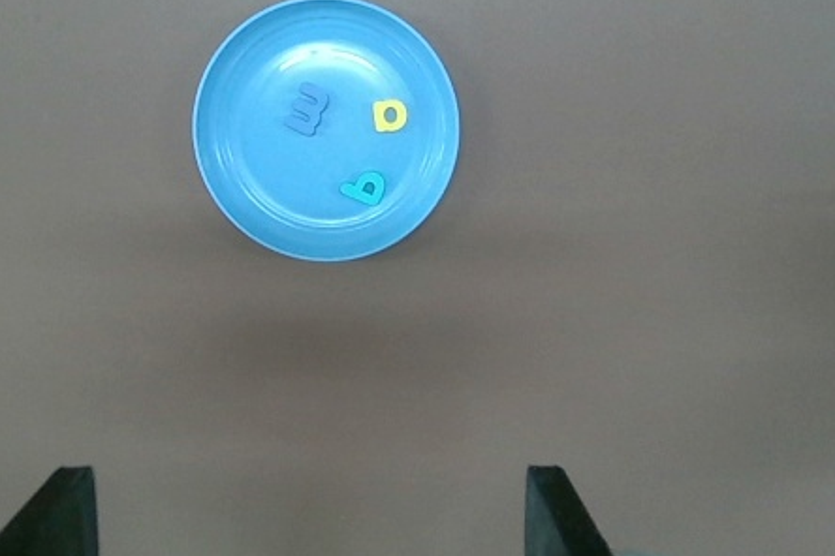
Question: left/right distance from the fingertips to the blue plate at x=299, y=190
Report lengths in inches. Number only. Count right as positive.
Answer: -1.4

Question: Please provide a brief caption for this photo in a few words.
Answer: Three toy letters on a blue plate

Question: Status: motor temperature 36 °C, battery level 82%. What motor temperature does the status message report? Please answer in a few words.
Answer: 36 °C

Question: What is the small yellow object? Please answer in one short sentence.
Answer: It is a small yellow toy letter.

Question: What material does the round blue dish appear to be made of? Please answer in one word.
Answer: Plastic

